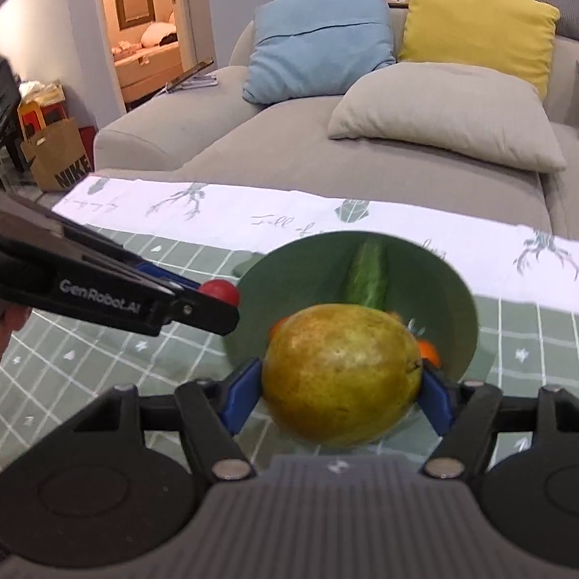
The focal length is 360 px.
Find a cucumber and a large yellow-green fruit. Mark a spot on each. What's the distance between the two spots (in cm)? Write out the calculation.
Cucumber: at (366, 283), depth ~ 30.8 cm
Large yellow-green fruit: at (342, 368), depth ~ 11.0 cm
Difference in the image plane ~ 3.3 cm
Depth difference = 30.8 - 11.0 = 19.8 cm
Straight-line distance = sqrt(difference in the image plane**2 + depth difference**2) = sqrt(3.3**2 + 19.8**2) = 20.1 cm
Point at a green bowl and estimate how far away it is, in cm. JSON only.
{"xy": [301, 274], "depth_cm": 35.5}
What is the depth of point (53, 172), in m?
1.498
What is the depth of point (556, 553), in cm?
3.3
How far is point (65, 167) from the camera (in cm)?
152.1
